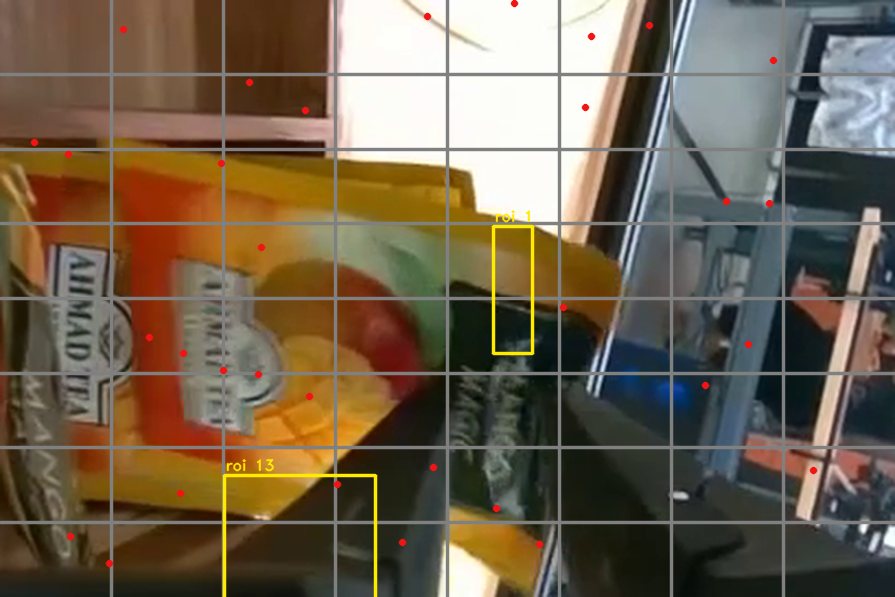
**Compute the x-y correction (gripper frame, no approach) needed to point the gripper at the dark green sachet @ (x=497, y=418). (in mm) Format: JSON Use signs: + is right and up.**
{"right_mm": -3, "up_mm": 4}

